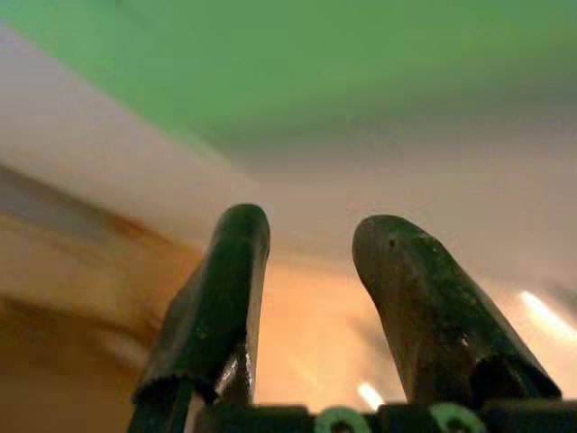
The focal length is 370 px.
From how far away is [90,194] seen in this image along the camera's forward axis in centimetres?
74.9

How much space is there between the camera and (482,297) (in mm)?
64

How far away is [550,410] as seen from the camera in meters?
0.060

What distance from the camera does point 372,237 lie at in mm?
89

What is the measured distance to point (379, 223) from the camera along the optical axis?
90 mm

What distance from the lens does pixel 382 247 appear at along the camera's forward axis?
83mm

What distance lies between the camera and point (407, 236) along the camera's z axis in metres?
0.078

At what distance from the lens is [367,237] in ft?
0.304

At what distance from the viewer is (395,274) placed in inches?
2.93
